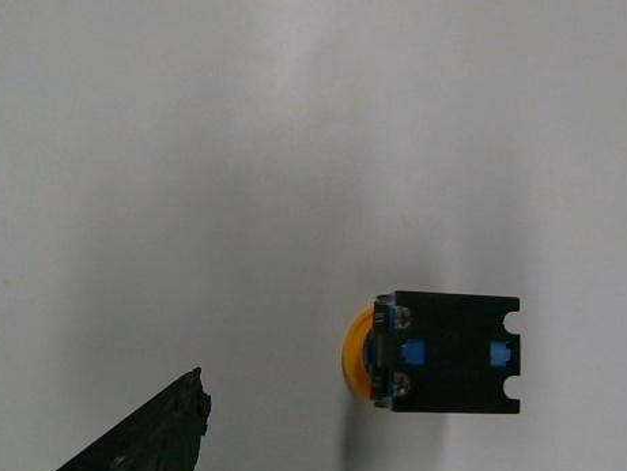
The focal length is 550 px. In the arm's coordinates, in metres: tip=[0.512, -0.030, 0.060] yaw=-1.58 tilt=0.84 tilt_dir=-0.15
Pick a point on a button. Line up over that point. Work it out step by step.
Button: pixel (450, 351)
Going straight down, the gripper lands at: (391, 406)
Offset right in the image: about 0.015 m
Offset up in the image: about 0.013 m
Image right, in the arm's axes = (cos(yaw), sin(yaw)) = (cos(-1.58), sin(-1.58)) = (-0.009, -1.000)
Image up, in the arm's axes = (-sin(yaw), cos(yaw)) = (1.000, -0.009)
Move = offset right * image right + offset up * image up = 0.015 * (-0.009, -1.000) + 0.013 * (1.000, -0.009) = (0.013, -0.015) m
New position = tip + move = (0.512, -0.030) + (0.013, -0.015) = (0.525, -0.045) m
Length of the move = sqrt(0.013^2 + (-0.015)^2) = 0.01985 m
Lined up to begin with (within 0.02 m)? 0.01985 < 0.02, so yes
